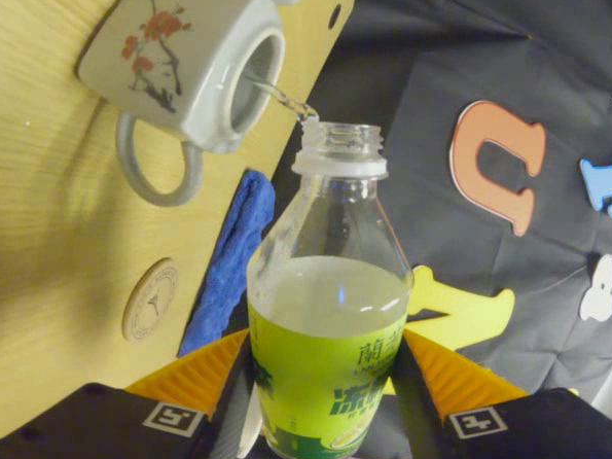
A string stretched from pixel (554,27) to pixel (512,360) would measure 101.2 cm.
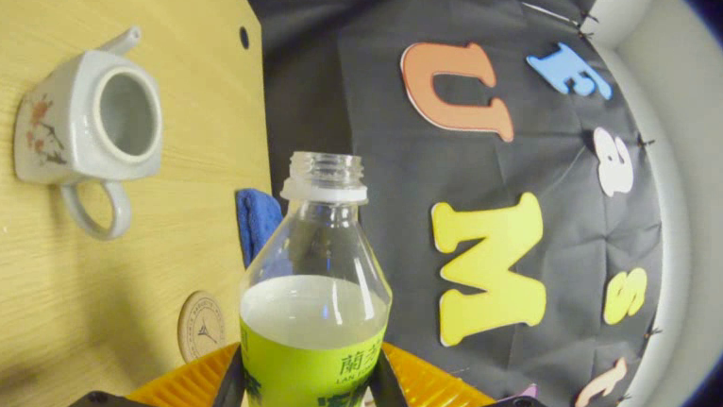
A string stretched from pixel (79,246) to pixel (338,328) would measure 16.8 cm.
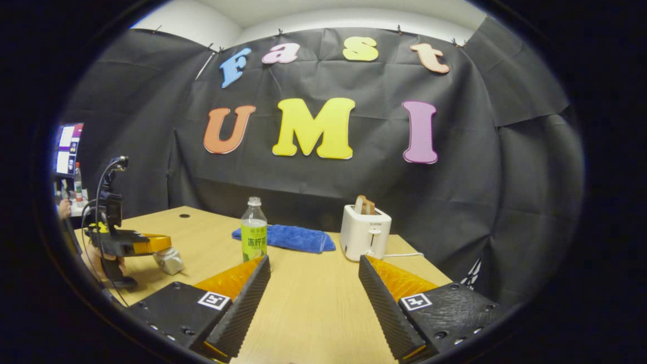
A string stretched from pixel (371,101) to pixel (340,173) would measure 37.2 cm.
